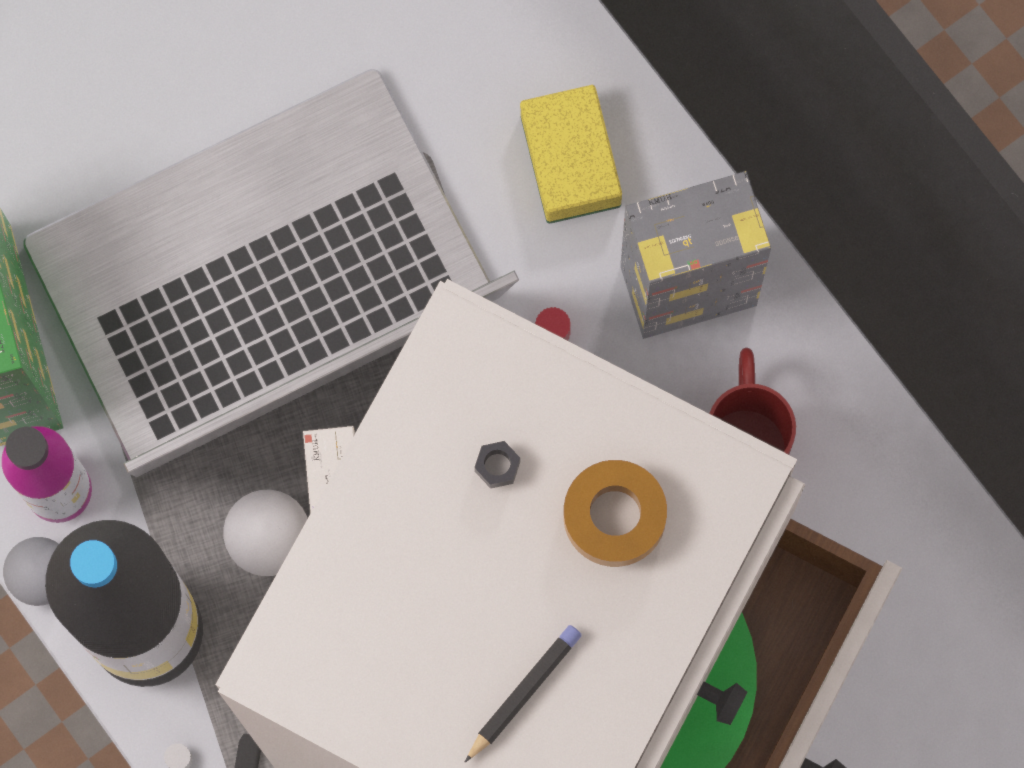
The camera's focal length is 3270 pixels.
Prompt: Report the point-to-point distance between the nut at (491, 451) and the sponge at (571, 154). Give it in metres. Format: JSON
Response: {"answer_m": 0.57}

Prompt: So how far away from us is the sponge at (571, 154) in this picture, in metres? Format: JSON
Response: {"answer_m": 2.59}

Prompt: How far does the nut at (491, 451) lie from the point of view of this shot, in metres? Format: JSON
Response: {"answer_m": 2.06}

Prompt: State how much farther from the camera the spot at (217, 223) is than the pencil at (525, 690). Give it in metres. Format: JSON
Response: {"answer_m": 0.57}

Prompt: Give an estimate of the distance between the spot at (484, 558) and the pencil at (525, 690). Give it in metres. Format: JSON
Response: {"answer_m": 0.09}

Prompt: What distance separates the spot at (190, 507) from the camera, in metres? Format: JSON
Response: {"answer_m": 2.56}

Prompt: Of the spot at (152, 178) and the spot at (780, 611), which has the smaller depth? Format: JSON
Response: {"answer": "spot at (780, 611)"}

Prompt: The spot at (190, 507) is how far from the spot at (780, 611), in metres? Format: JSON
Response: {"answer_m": 0.54}

